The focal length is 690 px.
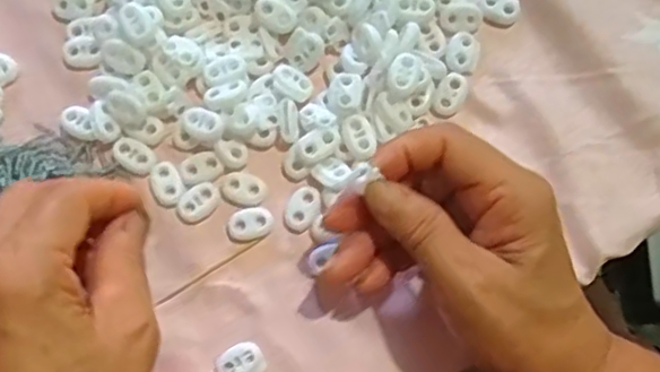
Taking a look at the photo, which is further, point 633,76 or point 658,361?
point 633,76

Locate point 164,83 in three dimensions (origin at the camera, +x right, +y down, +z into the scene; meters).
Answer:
(-0.084, -0.052, 0.355)

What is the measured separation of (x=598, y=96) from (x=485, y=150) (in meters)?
0.103

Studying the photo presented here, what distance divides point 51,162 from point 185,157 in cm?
6.6

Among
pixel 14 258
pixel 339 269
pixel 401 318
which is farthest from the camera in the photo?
pixel 401 318

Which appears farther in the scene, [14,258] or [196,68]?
[196,68]

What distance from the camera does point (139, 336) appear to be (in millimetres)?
263

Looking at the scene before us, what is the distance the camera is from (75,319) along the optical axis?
247mm

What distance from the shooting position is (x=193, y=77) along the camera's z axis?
1.165 feet

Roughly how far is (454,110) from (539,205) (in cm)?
9.0

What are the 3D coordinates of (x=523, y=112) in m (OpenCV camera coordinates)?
(0.099, -0.038, 0.351)

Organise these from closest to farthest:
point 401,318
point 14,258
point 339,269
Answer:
point 14,258 → point 339,269 → point 401,318

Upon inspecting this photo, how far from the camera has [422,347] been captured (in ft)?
1.097

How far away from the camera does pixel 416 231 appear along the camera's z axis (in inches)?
11.06

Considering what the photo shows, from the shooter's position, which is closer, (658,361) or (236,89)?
(658,361)

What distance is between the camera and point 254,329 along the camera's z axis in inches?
13.20

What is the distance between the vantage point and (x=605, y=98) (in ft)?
1.146

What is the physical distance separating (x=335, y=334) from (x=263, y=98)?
12.2 cm

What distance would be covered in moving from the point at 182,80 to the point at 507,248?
0.184 meters

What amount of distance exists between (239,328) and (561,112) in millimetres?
194

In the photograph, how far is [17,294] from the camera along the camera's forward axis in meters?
0.237

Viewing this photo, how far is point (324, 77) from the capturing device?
0.361m

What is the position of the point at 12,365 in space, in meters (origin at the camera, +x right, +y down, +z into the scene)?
(-0.106, 0.060, 0.235)
